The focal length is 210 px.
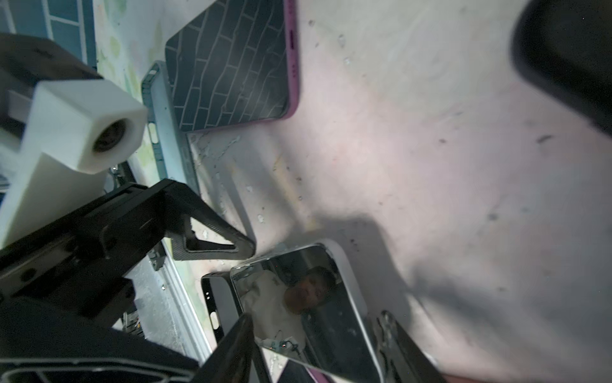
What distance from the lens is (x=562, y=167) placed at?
0.065 m

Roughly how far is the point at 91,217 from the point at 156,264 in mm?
299

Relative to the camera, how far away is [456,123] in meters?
0.079

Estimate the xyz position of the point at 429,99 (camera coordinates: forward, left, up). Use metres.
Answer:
(0.083, -0.045, 0.036)

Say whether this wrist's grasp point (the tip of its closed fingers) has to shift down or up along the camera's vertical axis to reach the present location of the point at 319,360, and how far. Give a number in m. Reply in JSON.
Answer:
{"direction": "down", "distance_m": 0.045}

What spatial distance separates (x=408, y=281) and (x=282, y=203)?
0.285 feet

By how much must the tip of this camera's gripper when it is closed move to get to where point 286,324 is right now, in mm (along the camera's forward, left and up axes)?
(62, 17, -34)

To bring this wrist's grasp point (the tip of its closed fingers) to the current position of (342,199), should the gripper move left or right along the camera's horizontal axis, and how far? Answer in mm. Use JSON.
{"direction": "right", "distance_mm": 18}

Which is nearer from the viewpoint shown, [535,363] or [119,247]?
[535,363]

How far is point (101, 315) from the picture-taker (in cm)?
11.8

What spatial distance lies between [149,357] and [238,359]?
0.045 metres

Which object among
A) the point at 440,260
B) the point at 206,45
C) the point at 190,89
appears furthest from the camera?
the point at 190,89

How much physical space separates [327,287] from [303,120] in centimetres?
9.4

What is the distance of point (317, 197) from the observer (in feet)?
0.417

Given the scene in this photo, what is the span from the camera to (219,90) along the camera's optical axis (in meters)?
0.151

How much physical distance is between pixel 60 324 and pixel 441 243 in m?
0.158

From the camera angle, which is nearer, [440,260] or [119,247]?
[440,260]

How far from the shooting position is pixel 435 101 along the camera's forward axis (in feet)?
0.267

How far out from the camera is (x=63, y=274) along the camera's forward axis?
4.25 inches

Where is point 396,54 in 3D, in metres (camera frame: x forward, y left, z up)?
(0.086, -0.034, 0.055)

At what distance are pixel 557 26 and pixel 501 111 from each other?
2.1 centimetres

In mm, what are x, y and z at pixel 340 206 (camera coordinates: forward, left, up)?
(118, -16, -3)

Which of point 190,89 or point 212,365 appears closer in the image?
point 212,365

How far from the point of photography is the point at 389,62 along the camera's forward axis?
0.290ft

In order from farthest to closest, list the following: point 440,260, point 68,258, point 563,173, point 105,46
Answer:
point 105,46 > point 68,258 > point 440,260 > point 563,173

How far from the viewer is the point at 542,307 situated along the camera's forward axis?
0.074 metres

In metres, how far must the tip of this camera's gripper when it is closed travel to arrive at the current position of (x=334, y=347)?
0.047
